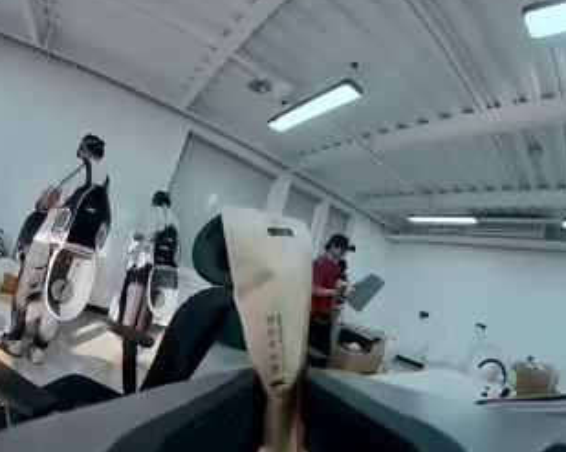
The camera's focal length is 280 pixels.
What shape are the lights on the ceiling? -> The ceiling lights are long and rectangular.
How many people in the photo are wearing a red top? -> One person is wearing a red top.
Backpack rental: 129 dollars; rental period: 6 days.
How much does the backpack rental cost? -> The backpack rental costs 129 dollars.
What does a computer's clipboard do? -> It temporarily holds text or other data you copy or cut so that you can paste it elsewhere.
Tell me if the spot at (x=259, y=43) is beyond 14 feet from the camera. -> no
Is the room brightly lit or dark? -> The room is brightly lit, with white light fixtures glowing on the ceiling.
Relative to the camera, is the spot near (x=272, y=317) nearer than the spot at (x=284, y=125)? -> yes
